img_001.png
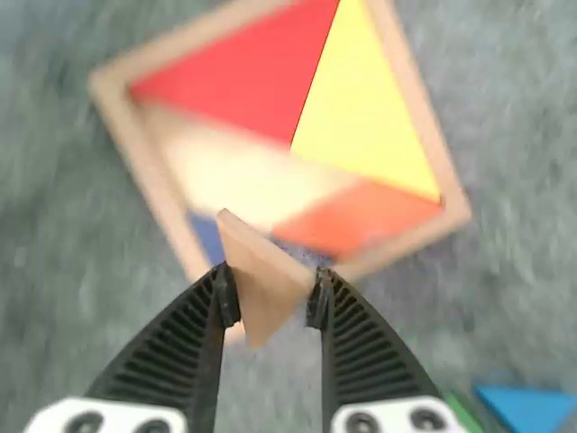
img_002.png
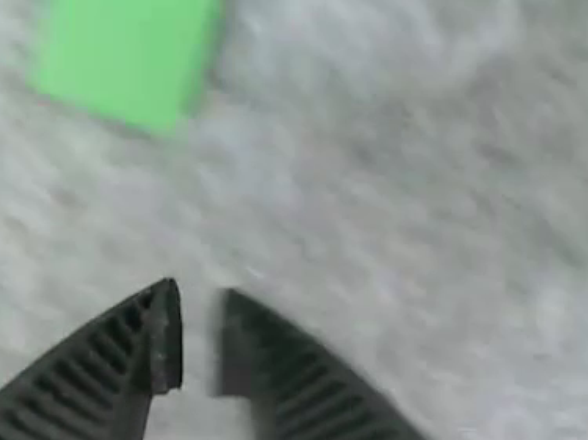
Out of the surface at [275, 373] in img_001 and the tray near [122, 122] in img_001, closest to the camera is the tray near [122, 122] in img_001.
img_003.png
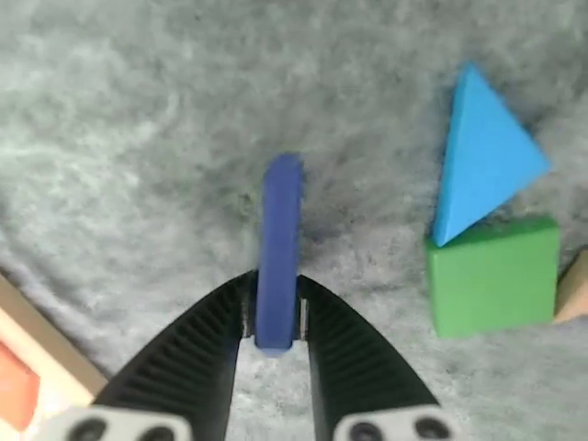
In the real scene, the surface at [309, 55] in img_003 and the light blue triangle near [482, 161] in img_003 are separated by 2.0 in, point to point.
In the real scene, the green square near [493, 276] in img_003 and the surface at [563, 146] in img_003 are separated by 1.6 in, point to point.
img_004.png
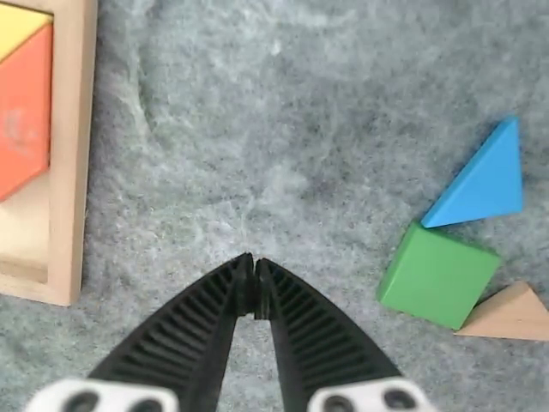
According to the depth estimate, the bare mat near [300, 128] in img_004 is 5.6 in from the camera.
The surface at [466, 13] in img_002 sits 6.6 in from the camera.
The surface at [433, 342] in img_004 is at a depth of 6.8 in.
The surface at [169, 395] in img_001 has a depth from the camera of 3.2 in.
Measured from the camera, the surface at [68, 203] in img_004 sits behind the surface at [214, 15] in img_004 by 0.8 in.
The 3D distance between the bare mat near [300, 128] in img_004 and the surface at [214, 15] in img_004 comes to 1.9 in.
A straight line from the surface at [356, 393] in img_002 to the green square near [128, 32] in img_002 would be 3.8 in long.
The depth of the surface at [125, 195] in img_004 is 6.0 in.
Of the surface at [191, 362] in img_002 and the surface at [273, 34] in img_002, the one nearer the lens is the surface at [273, 34] in img_002.
